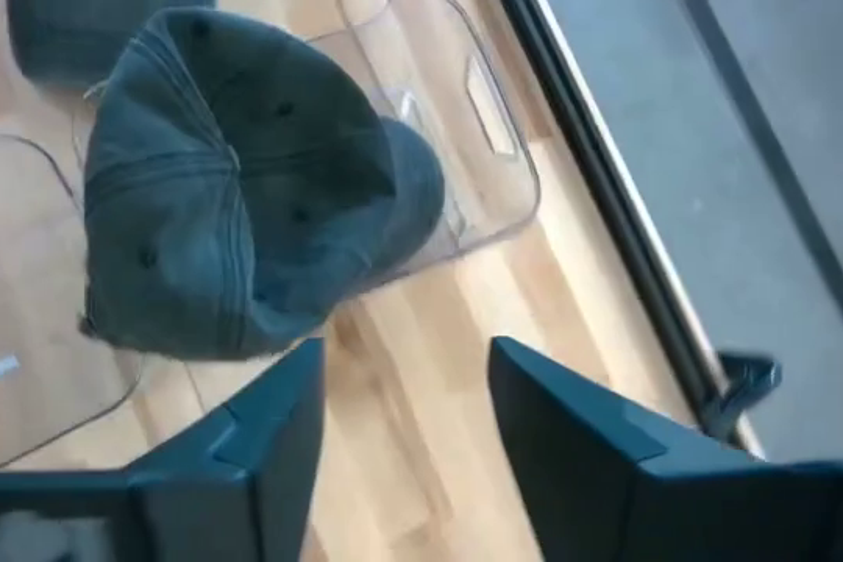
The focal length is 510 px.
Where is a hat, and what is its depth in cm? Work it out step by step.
Position in the image: (266, 189)
Edges: (230, 357), (292, 37)
Span in pixels = √((292 − 230)² + (357 − 37)²) = 326 px
Physical span ≈ 15.5 cm
Depth = focal length × physical span ÷ span in pixels = 510 × 15.5 ÷ 326 = 24.2 cm
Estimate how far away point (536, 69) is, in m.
0.438
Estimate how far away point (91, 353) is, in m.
0.369
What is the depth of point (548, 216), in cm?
42.5
